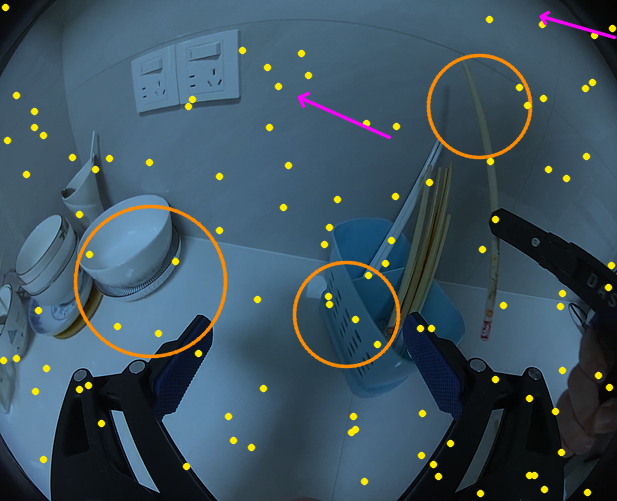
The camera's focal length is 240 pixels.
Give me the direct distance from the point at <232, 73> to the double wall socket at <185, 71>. Somewhere around 64 mm.
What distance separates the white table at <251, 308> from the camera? It's about 310 mm away.
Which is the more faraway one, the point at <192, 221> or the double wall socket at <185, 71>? Farther: the point at <192, 221>
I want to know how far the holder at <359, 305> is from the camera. Somewhere near 186 mm.
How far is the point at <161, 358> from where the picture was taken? I'd estimate 69 mm.
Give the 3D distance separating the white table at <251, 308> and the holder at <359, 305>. It comes to 175 mm.
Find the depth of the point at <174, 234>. The point at <174, 234> sits about 351 mm away.
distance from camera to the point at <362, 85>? Its depth is about 190 mm.
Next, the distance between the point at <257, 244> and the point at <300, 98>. Straight line: 235 mm.
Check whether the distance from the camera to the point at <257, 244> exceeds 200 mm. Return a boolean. True
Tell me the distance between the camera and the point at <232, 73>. Its depth is about 192 mm.
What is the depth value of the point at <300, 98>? It's roughly 211 mm from the lens.
